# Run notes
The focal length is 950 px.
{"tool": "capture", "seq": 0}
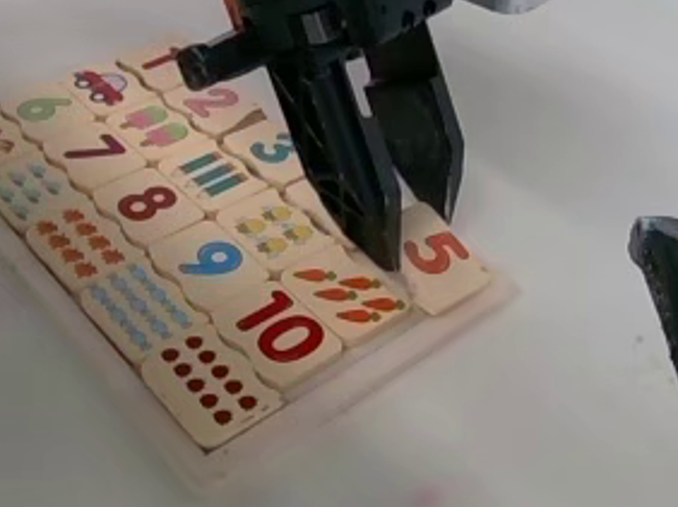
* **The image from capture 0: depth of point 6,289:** 292 mm
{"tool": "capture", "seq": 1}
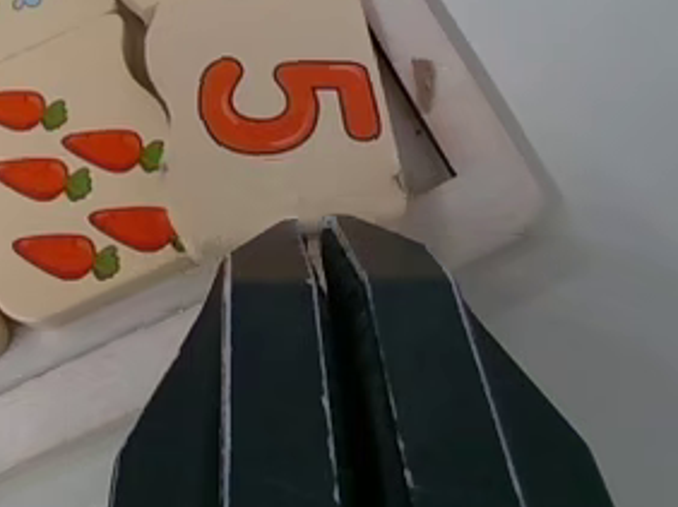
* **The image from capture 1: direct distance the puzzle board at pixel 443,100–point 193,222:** 34 mm
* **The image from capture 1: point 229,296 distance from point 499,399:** 26 mm
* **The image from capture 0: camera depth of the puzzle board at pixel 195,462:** 254 mm
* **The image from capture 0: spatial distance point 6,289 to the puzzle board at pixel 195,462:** 90 mm
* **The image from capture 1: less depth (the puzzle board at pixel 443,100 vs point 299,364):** point 299,364
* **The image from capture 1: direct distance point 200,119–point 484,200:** 36 mm
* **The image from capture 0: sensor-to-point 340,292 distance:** 302 mm
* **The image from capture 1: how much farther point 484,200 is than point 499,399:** 43 mm
